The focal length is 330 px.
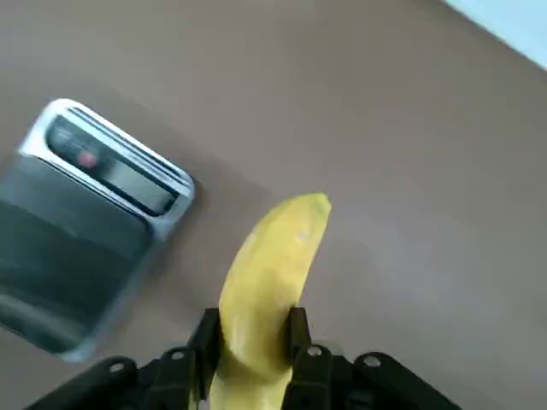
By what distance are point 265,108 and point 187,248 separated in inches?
6.07

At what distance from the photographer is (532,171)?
1.104ft

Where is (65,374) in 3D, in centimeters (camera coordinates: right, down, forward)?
(-19.6, 15.8, 30.8)

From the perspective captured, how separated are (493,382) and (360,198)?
0.233 meters

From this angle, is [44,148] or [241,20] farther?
[241,20]

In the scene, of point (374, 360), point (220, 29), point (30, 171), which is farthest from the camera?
point (220, 29)

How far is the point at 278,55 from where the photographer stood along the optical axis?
321mm

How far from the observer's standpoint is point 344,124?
325 mm

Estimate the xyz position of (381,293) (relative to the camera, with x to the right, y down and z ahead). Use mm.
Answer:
(106, 86, 327)

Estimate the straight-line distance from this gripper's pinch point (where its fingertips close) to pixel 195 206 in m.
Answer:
0.181

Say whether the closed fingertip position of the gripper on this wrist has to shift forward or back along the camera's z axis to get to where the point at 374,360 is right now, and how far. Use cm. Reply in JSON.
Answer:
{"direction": "back", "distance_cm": 5.5}

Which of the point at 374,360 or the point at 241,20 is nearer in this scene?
the point at 374,360

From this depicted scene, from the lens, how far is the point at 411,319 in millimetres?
329

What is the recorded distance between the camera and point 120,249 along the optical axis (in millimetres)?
291

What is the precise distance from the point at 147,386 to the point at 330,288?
0.247 metres

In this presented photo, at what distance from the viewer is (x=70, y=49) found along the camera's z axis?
1.014 ft

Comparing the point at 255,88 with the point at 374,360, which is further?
the point at 255,88

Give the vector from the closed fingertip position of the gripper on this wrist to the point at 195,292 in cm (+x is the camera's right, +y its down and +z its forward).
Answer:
(-6.7, 2.8, 16.1)

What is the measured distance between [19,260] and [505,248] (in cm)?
45.7

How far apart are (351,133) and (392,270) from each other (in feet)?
0.464

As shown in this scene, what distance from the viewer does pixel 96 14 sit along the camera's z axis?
0.311 m

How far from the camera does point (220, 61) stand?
318 mm

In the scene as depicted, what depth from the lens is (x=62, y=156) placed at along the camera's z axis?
0.952 ft

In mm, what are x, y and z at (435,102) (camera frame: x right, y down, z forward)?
(162, -104, 330)

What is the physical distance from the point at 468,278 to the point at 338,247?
138 millimetres

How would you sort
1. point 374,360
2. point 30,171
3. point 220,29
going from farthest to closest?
point 220,29
point 30,171
point 374,360

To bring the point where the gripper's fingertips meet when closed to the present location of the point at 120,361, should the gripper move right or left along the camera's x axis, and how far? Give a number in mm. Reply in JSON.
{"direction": "left", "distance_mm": 41}
